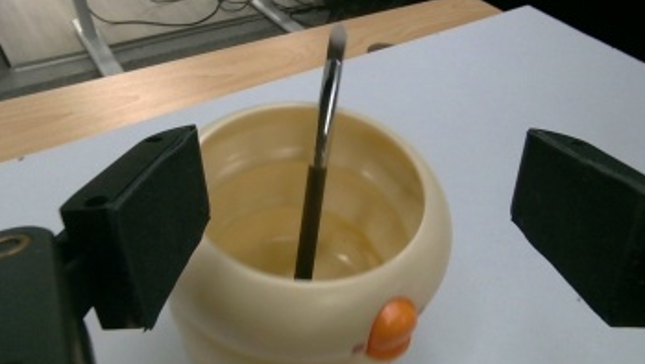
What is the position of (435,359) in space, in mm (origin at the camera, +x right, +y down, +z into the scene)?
(56, 88, 194)

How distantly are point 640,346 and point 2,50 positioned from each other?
5.773ft

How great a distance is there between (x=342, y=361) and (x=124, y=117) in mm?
287

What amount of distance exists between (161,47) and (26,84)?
479 mm

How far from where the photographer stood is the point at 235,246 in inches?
7.34

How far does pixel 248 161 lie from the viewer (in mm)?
167

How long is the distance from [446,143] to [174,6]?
6.212 ft

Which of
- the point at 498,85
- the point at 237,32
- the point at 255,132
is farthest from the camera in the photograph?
the point at 237,32

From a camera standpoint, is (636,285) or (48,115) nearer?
(636,285)

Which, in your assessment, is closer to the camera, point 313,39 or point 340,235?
point 340,235

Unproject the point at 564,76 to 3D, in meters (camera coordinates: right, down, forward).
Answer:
(0.256, -0.112, 0.414)

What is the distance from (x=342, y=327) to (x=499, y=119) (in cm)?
29.8

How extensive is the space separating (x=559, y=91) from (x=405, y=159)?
329mm

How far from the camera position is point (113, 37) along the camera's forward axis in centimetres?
162.4

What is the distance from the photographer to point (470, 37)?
1.486 feet

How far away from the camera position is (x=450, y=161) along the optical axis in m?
0.30

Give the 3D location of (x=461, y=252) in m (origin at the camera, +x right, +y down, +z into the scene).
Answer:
(0.085, 0.043, 0.241)

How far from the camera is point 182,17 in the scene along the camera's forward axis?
5.909 feet

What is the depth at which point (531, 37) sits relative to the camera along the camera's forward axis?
47.2 cm

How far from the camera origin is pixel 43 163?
0.26 meters

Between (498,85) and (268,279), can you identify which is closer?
(268,279)

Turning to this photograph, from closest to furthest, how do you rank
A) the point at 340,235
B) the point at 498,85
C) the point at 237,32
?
1. the point at 340,235
2. the point at 498,85
3. the point at 237,32

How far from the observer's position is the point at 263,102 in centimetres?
32.5
